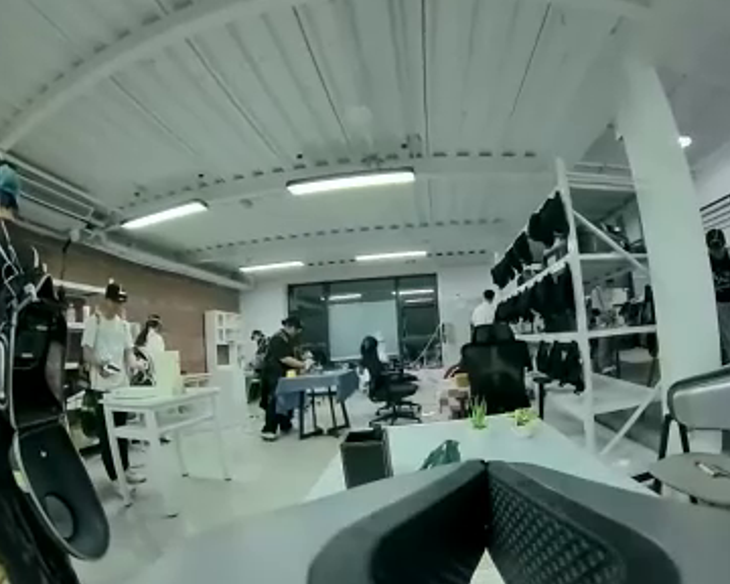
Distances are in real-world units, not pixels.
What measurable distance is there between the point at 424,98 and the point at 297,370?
121.95 inches

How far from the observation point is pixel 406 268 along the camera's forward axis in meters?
4.778

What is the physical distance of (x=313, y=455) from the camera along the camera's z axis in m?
2.905

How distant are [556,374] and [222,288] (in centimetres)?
561.4

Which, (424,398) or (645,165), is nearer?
(645,165)

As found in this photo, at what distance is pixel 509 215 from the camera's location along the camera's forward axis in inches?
163.95

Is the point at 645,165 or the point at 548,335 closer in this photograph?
the point at 645,165

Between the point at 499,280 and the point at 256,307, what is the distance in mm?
3951

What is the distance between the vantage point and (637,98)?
1.099 m

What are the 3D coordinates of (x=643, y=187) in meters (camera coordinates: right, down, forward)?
(1.406, -0.613, 1.131)

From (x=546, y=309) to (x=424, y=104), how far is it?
1836mm

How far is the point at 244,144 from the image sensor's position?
278.5cm

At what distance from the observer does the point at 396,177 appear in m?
2.665

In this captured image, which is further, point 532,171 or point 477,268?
point 477,268

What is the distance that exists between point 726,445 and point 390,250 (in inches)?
176.05

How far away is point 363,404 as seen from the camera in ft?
16.073

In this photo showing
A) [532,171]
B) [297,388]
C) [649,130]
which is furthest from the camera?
[297,388]

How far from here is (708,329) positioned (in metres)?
0.817

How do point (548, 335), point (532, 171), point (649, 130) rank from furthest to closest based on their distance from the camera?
point (532, 171), point (548, 335), point (649, 130)

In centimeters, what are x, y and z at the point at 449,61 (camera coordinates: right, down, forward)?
(44.6, -156.8, 178.0)

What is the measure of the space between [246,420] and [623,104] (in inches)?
219.16

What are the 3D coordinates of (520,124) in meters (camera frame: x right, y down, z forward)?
(1.239, -1.514, 2.271)

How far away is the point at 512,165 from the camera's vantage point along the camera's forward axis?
2.724m
